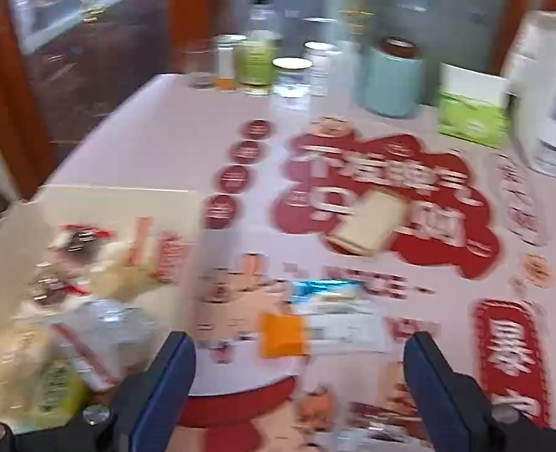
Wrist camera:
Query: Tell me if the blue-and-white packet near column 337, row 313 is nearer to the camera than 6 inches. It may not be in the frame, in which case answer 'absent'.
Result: No
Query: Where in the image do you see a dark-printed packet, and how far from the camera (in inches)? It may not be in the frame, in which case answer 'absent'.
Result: column 385, row 421, 11.7 inches
